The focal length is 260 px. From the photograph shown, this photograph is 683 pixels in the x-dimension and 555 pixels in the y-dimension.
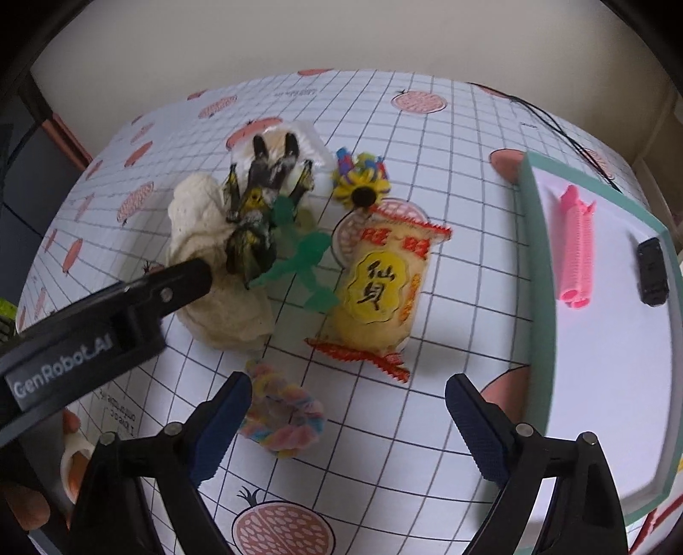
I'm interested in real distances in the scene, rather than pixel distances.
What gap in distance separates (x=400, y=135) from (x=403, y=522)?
0.307 m

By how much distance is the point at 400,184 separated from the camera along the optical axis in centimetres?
19.0

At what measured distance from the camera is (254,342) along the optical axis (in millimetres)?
147

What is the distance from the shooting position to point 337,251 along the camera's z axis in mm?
173

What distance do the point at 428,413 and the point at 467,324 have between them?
0.057 m

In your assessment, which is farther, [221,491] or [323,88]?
[323,88]

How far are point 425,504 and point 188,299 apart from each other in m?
0.163

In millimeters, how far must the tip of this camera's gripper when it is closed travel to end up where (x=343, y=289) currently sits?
43

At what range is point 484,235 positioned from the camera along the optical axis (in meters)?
0.165

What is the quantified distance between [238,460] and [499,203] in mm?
263

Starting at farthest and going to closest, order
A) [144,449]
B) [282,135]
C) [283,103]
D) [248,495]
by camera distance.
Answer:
[283,103]
[282,135]
[248,495]
[144,449]

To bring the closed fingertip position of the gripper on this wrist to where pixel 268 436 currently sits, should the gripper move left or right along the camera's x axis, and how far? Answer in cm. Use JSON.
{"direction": "left", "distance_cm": 3.8}

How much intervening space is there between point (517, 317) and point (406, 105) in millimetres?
260

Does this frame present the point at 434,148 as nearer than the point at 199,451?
No

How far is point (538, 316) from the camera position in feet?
0.425

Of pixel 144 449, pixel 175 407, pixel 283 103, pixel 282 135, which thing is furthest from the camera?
pixel 283 103

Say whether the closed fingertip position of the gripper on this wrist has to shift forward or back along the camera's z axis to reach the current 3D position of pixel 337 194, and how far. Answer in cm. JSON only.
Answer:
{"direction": "forward", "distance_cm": 3.4}

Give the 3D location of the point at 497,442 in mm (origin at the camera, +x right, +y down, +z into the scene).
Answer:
(47, 44, 63)

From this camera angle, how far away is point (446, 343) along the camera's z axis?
14.3cm

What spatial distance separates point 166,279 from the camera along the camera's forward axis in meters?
0.088

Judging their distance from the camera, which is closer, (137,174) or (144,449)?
(144,449)

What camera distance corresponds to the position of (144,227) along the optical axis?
8.59 inches

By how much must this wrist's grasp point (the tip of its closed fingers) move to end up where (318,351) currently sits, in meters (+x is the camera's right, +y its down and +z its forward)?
(-0.017, -0.007, 0.021)

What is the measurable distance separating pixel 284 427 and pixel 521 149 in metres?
0.320

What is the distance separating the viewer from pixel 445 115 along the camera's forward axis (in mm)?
225

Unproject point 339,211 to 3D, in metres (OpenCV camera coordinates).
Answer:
(-0.005, -0.066, 0.185)

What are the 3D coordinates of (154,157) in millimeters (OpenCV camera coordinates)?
(-301, -225, 283)
